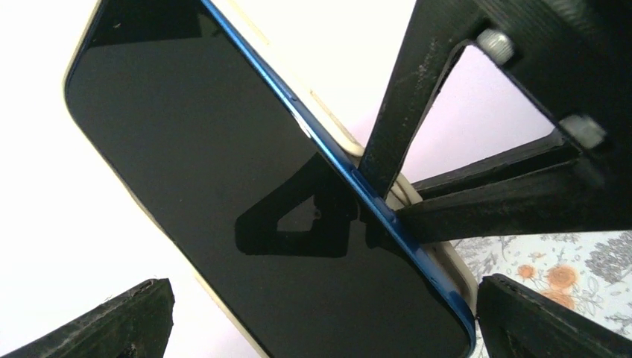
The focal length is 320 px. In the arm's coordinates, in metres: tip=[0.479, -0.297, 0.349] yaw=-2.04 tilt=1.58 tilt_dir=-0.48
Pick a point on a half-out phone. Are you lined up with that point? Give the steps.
Half-out phone: pixel (244, 180)
Going straight down, the gripper lands at: (323, 294)
Offset right in the picture ≈ -0.003 m
Offset up in the picture ≈ 0.013 m
Picture right, in the arm's axes = (cos(yaw), sin(yaw)) = (cos(-2.04), sin(-2.04)) = (-0.452, -0.892)
Picture up, in the arm's axes = (-sin(yaw), cos(yaw)) = (0.892, -0.452)
Move = offset right × picture right + offset up × picture up = -0.003 × (-0.452, -0.892) + 0.013 × (0.892, -0.452) = (0.013, -0.003) m
Target = tip + move = (0.479, -0.297) + (0.013, -0.003) = (0.492, -0.300) m
Length of the move = √(0.013² + (-0.003)²) = 0.013 m
Lined up (within 0.02 m)? 0.013 < 0.02, so yes
